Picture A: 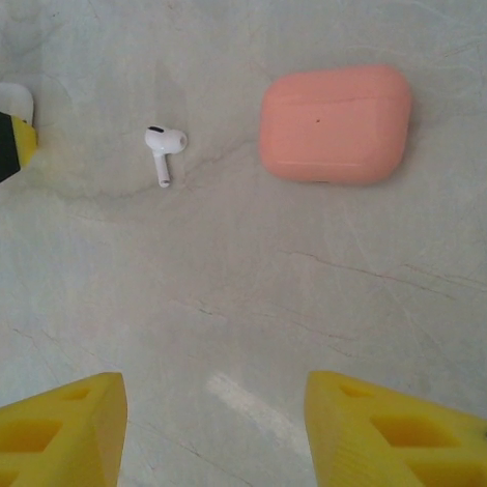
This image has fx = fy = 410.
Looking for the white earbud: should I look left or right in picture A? left
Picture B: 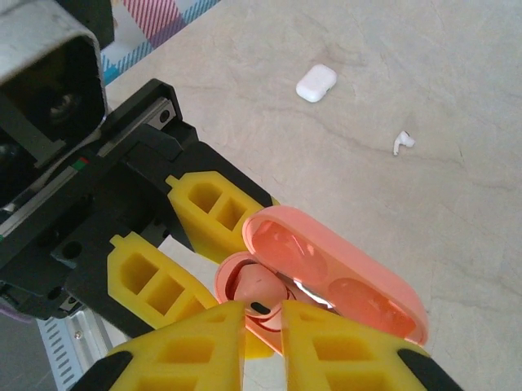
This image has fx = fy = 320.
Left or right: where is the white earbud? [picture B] right
